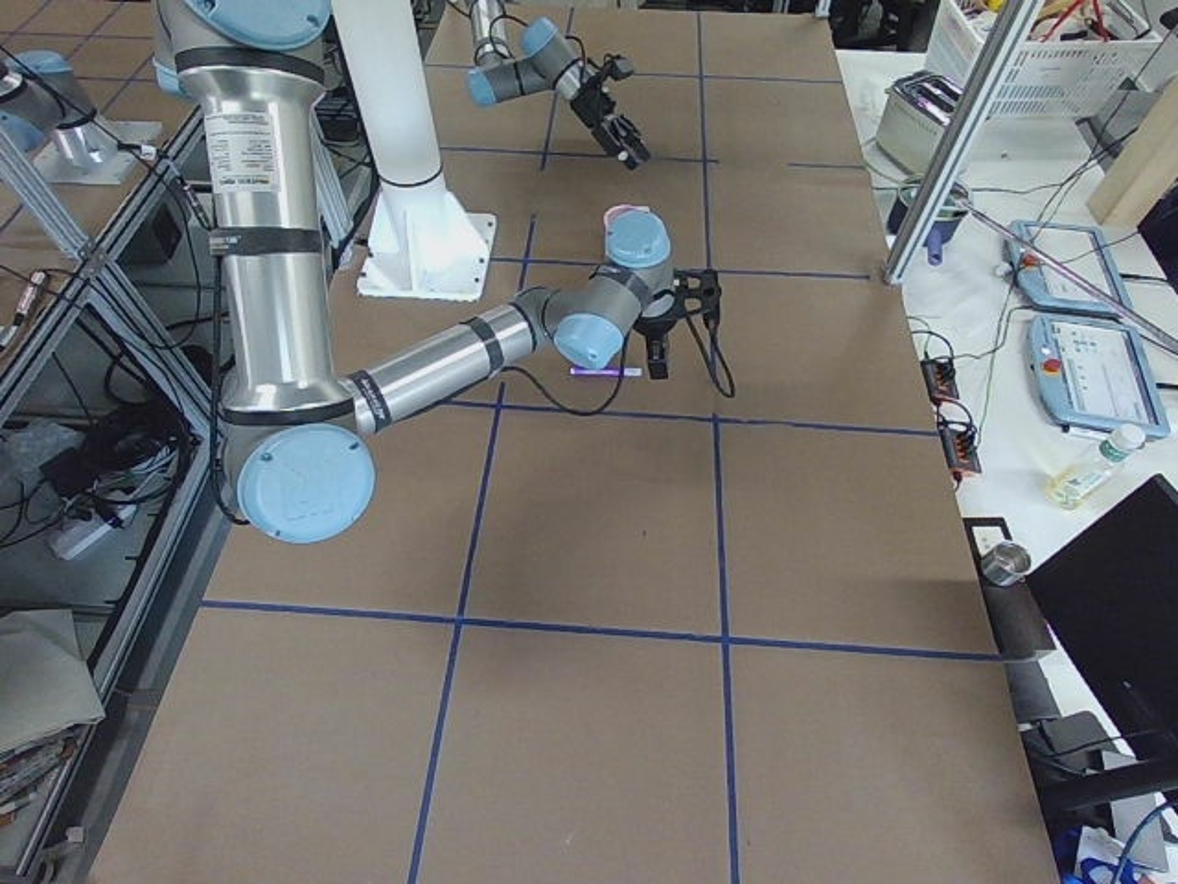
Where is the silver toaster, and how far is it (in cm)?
(919, 107), 175.2 cm
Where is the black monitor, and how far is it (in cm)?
(1108, 599), 85.8 cm
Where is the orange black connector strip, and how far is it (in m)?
(961, 442), 1.281 m
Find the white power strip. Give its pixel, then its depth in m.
(65, 544), 1.868 m
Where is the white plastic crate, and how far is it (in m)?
(1072, 52), 1.830 m
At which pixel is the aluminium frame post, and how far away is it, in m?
(1007, 43), 1.027 m
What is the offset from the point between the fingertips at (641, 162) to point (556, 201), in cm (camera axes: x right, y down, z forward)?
-18.0, -0.4, 24.1
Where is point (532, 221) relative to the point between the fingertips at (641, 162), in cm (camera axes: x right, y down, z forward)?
-23.3, 5.6, 20.1
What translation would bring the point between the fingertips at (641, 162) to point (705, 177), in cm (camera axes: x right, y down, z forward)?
17.9, -8.0, 29.2
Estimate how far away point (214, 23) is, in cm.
51.8
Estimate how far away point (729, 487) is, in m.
1.156
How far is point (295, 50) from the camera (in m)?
0.553
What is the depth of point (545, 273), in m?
1.458
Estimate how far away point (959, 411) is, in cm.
135.9
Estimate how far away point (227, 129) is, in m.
0.559
